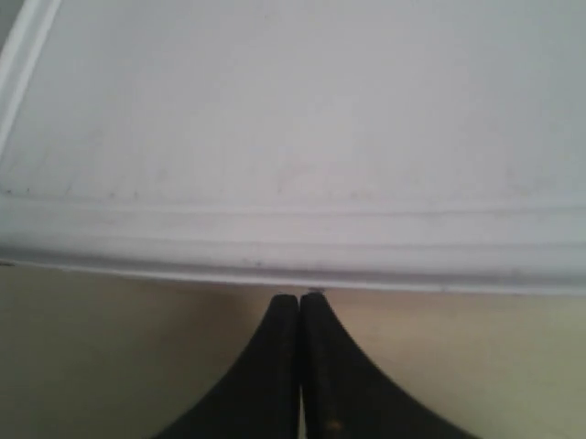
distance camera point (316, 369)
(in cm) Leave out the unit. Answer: 8.2
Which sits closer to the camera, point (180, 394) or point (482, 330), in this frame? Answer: point (482, 330)
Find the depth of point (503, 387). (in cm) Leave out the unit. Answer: 13.6
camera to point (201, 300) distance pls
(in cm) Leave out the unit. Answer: 18.4
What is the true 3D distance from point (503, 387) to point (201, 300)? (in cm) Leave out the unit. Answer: 11.1
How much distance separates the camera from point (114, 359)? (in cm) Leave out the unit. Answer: 18.6
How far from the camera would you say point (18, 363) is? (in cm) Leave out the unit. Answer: 20.2
